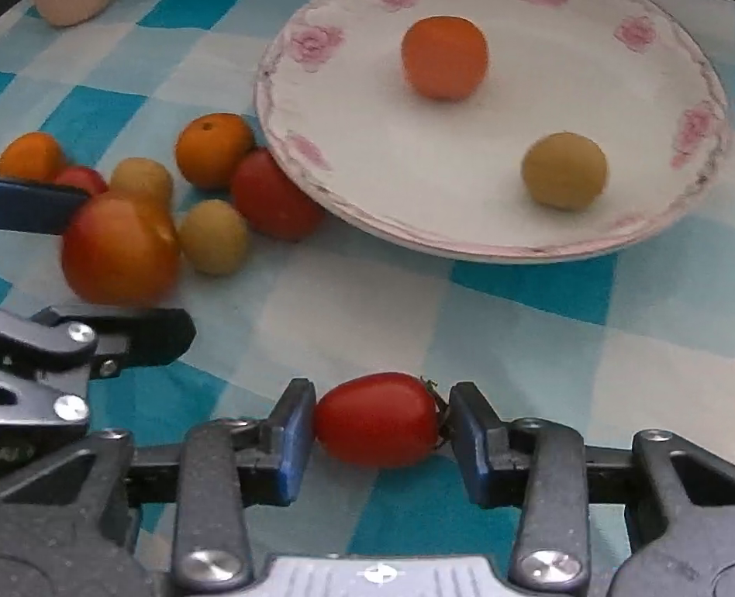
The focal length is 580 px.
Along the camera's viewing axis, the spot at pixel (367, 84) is 23.2 centimeters out.
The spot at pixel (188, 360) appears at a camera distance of 18.6 centimeters.
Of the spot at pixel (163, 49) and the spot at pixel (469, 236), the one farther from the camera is the spot at pixel (163, 49).
